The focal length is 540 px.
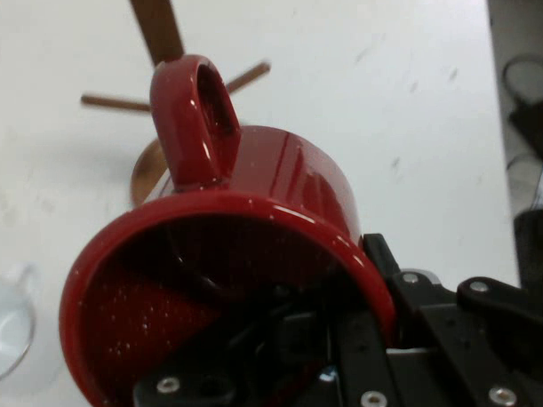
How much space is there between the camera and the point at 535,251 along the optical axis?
117.9cm

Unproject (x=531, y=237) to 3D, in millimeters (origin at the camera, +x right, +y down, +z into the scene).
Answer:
(570, 75, 1191)

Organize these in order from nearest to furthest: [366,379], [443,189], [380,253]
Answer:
[366,379] → [380,253] → [443,189]

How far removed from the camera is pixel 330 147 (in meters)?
0.564

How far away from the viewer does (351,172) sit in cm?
55.0

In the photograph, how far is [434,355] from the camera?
0.114 meters

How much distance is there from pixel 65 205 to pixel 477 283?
0.467m

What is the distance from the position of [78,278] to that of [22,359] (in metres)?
0.386

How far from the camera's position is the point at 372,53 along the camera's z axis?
61.8cm

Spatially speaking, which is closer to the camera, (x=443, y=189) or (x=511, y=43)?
(x=443, y=189)

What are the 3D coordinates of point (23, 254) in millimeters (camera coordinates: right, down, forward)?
(-233, 48, 511)

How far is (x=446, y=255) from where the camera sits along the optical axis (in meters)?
0.510

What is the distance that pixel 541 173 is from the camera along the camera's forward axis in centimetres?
125.4

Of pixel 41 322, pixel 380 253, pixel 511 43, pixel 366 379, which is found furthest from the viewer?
pixel 511 43

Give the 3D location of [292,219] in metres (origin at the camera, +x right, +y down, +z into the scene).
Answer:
(0.005, 0.004, 0.130)

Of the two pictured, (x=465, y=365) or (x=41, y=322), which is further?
(x=41, y=322)

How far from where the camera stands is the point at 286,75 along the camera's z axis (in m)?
0.606

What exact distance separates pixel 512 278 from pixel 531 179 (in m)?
0.847

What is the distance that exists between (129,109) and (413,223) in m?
0.289

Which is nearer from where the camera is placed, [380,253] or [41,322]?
[380,253]

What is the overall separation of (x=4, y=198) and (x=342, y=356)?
1.679 ft

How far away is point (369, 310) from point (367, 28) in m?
0.560

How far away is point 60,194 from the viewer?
53.9 centimetres
